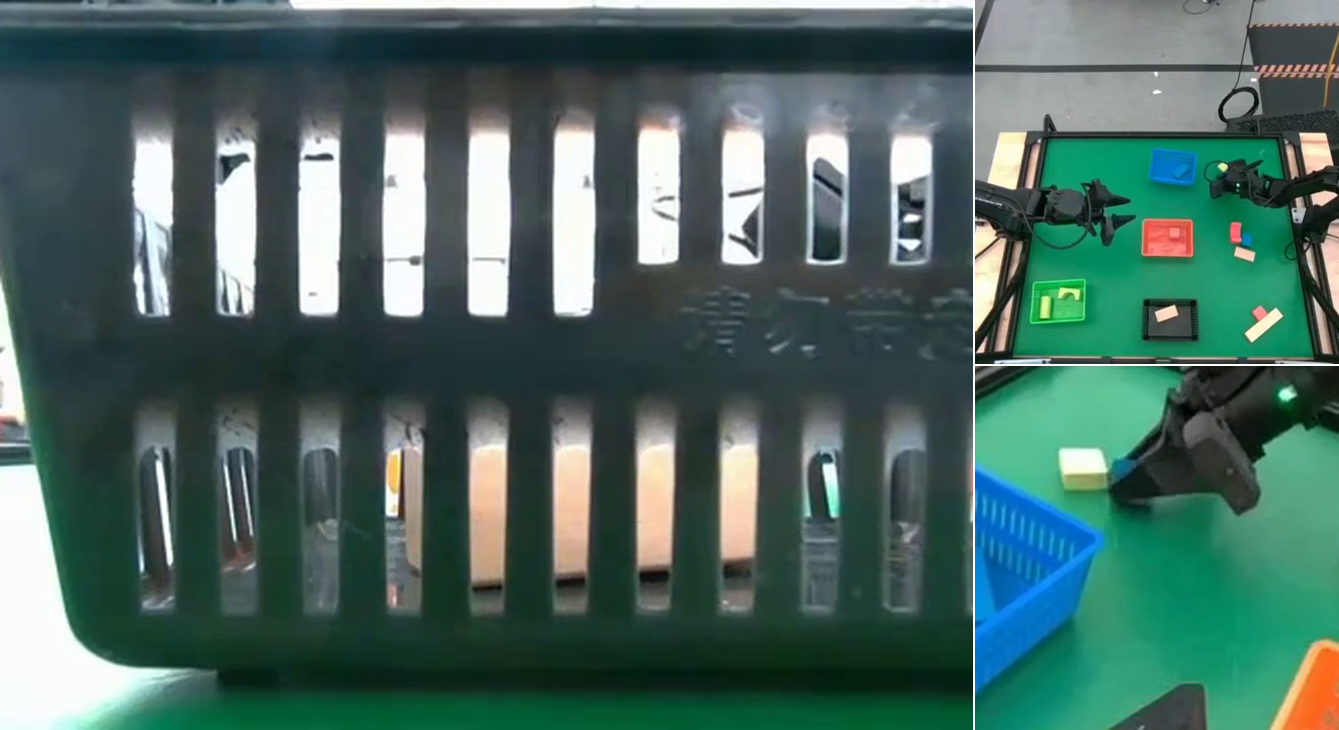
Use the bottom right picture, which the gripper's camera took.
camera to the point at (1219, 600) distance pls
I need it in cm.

41.7 cm

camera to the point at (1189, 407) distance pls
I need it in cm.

42.0 cm

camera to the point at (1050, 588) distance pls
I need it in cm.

33.9 cm

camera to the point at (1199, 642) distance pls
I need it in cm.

38.8 cm

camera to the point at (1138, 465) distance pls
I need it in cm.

45.5 cm

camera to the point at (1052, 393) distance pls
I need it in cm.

59.8 cm

